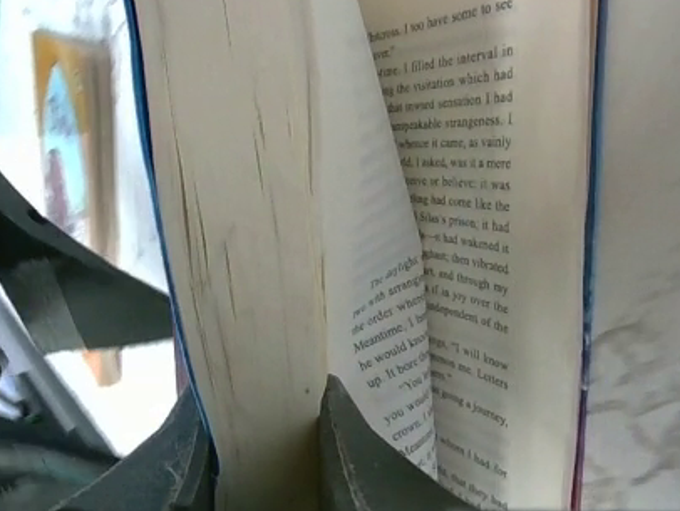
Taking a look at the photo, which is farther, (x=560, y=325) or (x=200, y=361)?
(x=560, y=325)

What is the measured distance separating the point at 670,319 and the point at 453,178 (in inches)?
2.35

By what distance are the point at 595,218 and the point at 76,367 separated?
424mm

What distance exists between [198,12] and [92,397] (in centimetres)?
40.6

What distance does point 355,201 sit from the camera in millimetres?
155

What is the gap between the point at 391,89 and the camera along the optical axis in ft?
0.584

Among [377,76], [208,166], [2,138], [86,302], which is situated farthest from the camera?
[2,138]

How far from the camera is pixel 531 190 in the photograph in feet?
0.493

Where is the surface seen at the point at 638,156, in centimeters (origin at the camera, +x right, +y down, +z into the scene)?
(5.7, -1.9, 13.1)

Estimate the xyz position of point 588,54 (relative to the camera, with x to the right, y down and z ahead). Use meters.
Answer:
(0.049, -0.039, 0.136)

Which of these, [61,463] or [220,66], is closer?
[220,66]

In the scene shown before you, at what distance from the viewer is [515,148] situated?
152 mm

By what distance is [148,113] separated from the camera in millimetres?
100

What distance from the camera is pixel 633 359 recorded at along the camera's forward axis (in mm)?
137

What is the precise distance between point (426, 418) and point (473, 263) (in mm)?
46

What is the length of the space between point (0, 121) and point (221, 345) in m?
0.522

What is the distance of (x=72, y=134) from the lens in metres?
0.365

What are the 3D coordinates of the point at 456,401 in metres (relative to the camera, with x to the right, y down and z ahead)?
(0.031, 0.039, 0.176)

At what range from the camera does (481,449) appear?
0.172m

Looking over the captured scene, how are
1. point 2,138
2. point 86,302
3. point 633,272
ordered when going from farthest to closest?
point 2,138, point 86,302, point 633,272

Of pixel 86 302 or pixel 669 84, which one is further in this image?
pixel 86 302

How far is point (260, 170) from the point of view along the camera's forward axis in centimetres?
11.1

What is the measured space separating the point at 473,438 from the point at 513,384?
0.022 m
